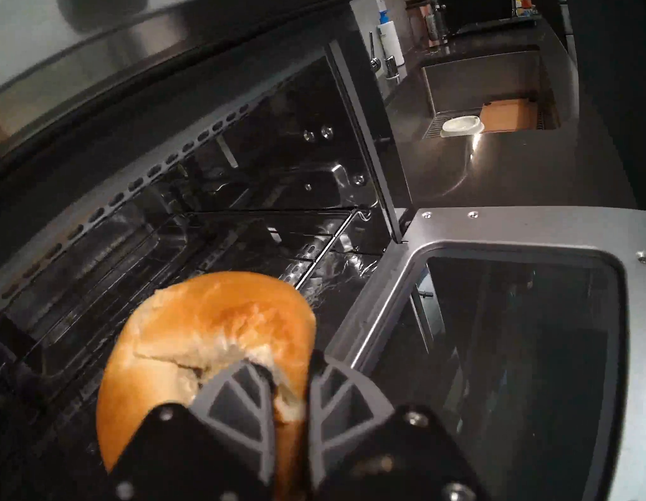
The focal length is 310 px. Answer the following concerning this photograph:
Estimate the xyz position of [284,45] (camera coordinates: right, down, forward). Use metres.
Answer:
(-0.018, -0.105, 0.151)

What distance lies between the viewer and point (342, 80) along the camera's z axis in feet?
0.644

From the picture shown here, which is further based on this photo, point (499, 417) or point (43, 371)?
point (43, 371)

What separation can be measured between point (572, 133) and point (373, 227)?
389 mm

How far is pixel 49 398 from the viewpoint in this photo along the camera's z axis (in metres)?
0.263

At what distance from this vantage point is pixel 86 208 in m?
0.089

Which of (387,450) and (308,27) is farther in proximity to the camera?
(308,27)

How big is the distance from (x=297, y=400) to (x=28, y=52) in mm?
125

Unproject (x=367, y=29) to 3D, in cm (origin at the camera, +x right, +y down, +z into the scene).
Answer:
(16.0, -75.0, 100.6)

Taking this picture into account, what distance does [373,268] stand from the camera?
0.276 metres

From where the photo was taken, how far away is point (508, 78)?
99.3cm

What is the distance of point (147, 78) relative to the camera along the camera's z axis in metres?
0.093

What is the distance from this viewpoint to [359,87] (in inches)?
8.32

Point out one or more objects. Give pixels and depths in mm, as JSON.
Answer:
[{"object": "bagel", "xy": [205, 354], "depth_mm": 96}]

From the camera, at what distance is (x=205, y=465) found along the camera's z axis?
58mm

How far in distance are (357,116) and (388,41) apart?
44.06 inches

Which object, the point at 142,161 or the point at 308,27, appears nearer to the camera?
the point at 142,161

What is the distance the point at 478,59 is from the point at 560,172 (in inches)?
35.01
